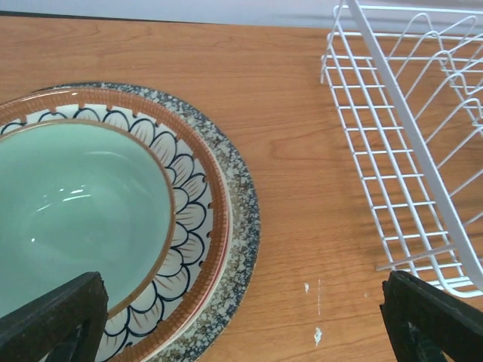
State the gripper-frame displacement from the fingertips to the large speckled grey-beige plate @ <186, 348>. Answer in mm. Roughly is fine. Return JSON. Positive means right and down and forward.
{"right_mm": -39, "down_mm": 123, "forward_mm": 67}
